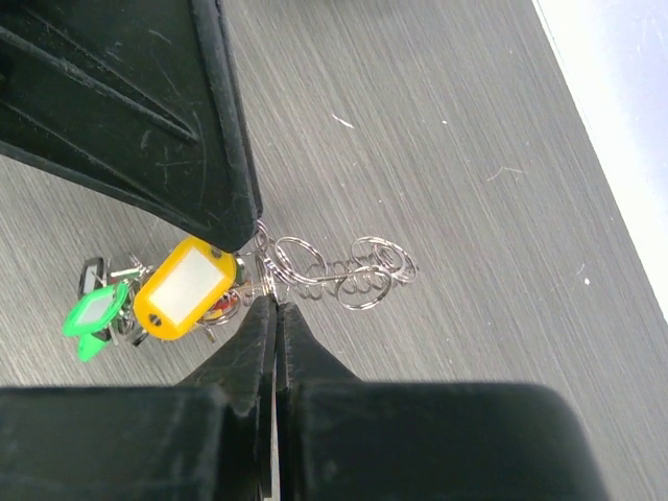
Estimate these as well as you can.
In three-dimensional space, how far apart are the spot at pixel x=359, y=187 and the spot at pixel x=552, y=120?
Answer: 291 mm
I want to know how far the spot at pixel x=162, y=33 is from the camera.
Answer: 95 mm
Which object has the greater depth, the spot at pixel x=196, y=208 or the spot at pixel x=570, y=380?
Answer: the spot at pixel x=570, y=380
